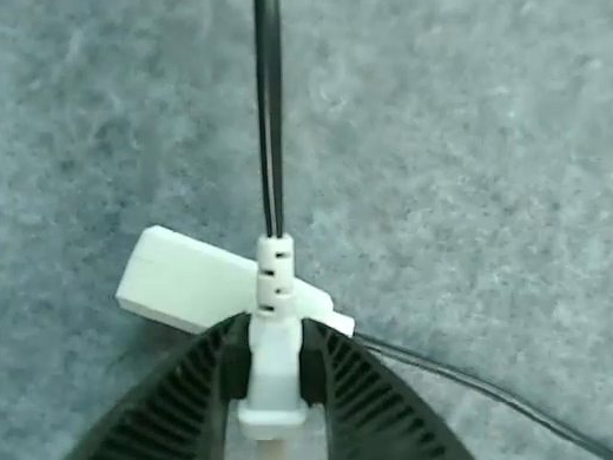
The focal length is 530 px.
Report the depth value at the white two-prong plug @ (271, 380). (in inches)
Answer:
It's 4.5 in away.
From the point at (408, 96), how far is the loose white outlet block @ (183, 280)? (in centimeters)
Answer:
Estimated: 8.7 cm.
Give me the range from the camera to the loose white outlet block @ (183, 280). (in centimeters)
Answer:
I'd estimate 14.4 cm.
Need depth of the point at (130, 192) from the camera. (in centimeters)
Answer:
15.2 cm.
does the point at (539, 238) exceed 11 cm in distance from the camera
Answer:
yes
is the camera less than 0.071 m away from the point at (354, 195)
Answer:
no
